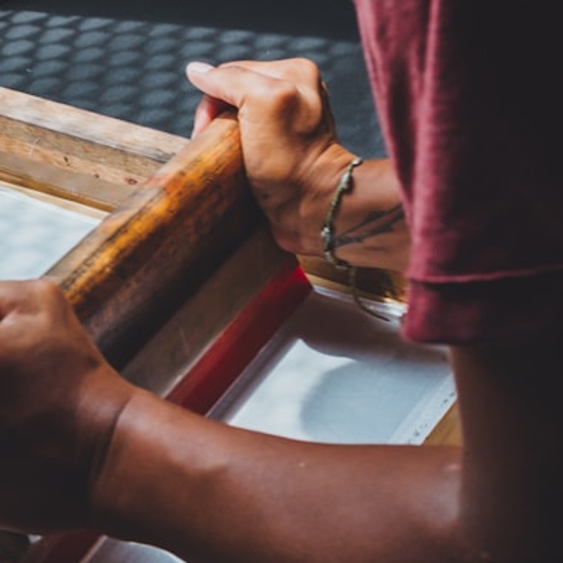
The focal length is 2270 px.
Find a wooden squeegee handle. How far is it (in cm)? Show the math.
Pixel: (160, 242)
Edges: (87, 330), (239, 126)
Apparent size = sqrt((239 - 87)^2 + (330 - 126)^2) = 254 px
True size ≈ 14.3 cm
Depth = focal length * true size / apparent size = 2270 * 14.3 / 254 = 127.8 cm
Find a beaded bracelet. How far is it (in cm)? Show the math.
Pixel: (332, 235)
Edges: (348, 163), (359, 308)
Apparent size = sqrt((359 - 348)^2 + (308 - 163)^2) = 145 px
True size ≈ 8.4 cm
Depth = focal length * true size / apparent size = 2270 * 8.4 / 145 = 131.5 cm
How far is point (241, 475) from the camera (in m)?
1.012
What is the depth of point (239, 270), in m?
1.314
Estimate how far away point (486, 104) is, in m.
0.833
